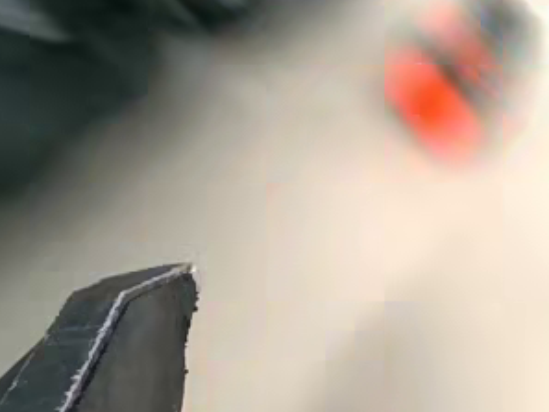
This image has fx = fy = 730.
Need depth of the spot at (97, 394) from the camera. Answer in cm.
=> Roughly 6.7 cm from the viewpoint.
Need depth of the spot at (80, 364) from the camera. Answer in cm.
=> Roughly 6.8 cm from the viewpoint.
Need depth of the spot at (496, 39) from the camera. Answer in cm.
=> Roughly 24.2 cm from the viewpoint.
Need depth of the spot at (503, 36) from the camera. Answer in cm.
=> Roughly 24.3 cm from the viewpoint.
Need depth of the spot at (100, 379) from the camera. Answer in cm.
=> Roughly 6.9 cm from the viewpoint.
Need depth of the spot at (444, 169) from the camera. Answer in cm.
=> Roughly 19.8 cm from the viewpoint.
